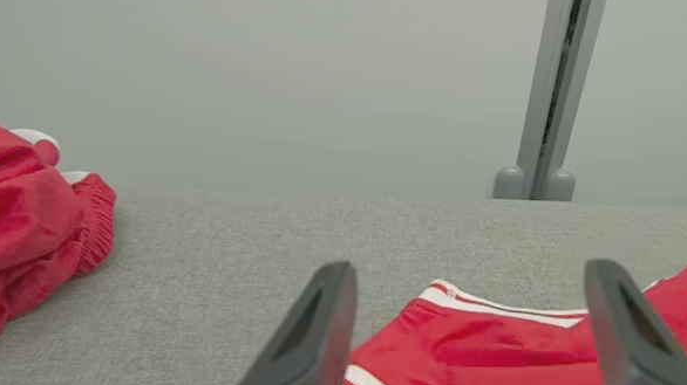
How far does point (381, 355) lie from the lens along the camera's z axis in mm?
240

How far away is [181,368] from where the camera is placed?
10.49 inches

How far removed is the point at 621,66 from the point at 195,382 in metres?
0.63

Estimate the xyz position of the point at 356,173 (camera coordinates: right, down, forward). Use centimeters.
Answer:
(2.0, -2.4, 77.0)

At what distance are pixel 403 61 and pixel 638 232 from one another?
0.39m

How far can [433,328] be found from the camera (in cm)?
25.6

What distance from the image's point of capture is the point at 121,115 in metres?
0.75

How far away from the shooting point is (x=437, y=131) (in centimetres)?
73.5

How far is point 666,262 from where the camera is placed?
1.092 feet

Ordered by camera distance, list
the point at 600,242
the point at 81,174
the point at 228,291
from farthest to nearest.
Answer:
the point at 81,174 → the point at 600,242 → the point at 228,291

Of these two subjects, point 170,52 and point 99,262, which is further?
point 170,52

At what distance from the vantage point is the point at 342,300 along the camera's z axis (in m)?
0.10

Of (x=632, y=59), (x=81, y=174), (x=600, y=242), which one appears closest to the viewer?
(x=600, y=242)

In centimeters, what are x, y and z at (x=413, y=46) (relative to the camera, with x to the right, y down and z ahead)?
(8.2, -17.1, 68.5)

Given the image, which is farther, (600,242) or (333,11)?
(333,11)

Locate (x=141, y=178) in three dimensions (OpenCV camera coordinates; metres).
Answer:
(-0.242, -0.015, 0.790)

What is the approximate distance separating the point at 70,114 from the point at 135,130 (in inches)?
2.69

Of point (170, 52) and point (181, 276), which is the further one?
point (170, 52)

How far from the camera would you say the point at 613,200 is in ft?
2.52

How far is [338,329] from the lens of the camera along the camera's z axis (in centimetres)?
9.4

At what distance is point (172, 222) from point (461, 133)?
1.443ft

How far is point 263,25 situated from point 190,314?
17.96 inches

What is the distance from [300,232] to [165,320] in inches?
4.07
